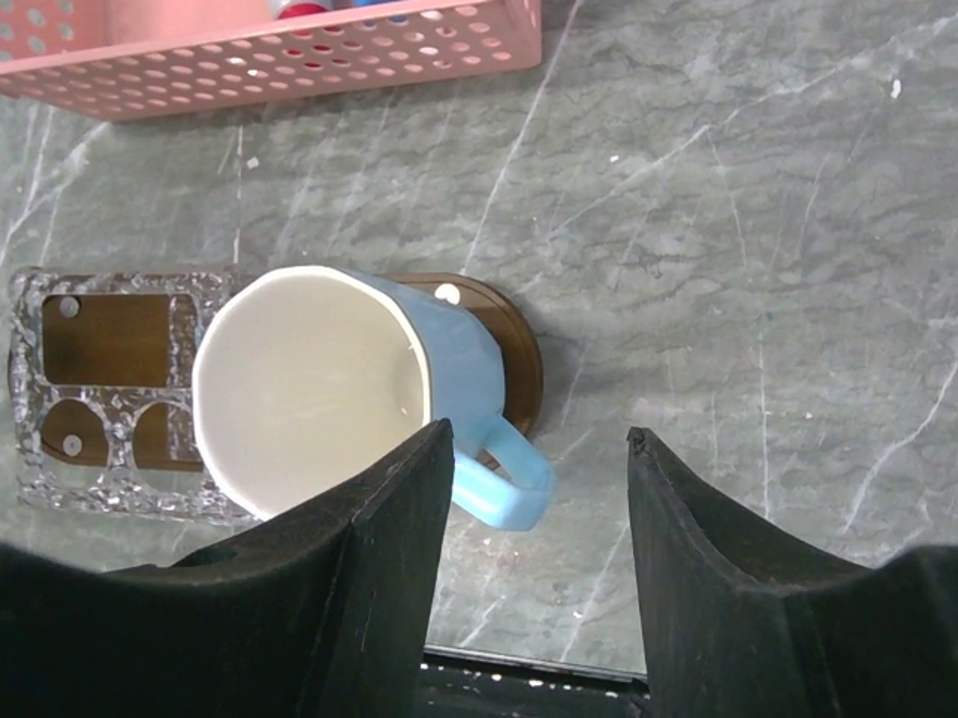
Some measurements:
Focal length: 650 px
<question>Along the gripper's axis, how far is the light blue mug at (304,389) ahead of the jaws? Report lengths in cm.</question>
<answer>about 6.2cm</answer>
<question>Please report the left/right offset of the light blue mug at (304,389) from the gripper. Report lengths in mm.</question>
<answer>left by 89mm</answer>
